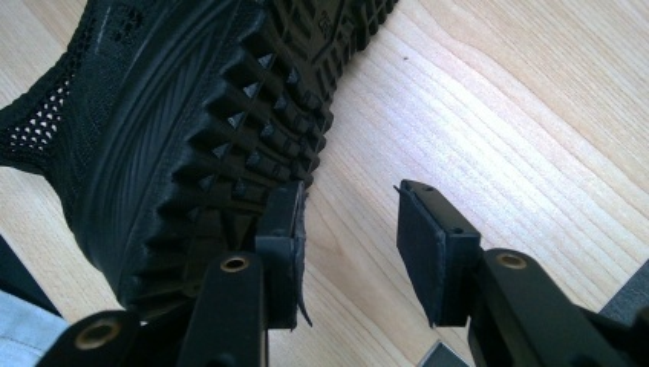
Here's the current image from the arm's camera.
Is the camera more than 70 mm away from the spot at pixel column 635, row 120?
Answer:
Yes.
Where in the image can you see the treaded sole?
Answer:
column 190, row 115
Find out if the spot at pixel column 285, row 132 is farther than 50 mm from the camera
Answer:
Yes.
